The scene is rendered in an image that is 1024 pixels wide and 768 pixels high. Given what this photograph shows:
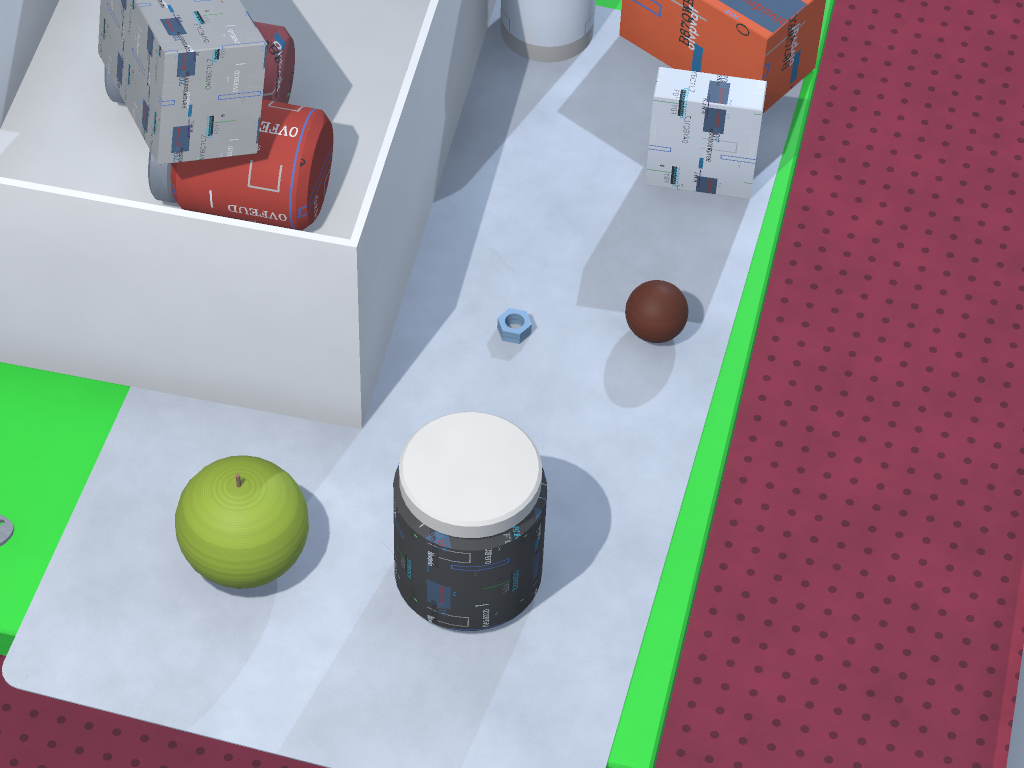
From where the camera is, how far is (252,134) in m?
1.652

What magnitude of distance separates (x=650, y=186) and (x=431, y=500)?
0.380 metres

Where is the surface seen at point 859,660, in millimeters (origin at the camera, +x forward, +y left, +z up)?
(2310, -299, -238)

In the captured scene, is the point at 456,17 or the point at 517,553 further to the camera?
the point at 456,17

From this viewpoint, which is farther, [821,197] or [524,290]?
[821,197]

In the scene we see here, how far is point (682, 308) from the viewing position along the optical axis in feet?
5.499

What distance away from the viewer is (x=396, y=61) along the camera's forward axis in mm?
1843

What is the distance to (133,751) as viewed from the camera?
2.235m

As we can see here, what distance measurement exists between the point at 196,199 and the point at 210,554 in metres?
0.282

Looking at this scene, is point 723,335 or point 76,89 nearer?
point 723,335

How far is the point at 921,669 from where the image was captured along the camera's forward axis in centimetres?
230.6

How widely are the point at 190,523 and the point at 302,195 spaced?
0.855 feet

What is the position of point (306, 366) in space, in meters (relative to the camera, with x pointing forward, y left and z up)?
(1.612, 0.123, 0.010)

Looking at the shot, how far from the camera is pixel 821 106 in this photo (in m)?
2.718

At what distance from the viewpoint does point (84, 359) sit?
1.655m

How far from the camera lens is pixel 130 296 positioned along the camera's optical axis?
5.235ft

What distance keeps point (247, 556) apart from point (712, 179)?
1.434 feet
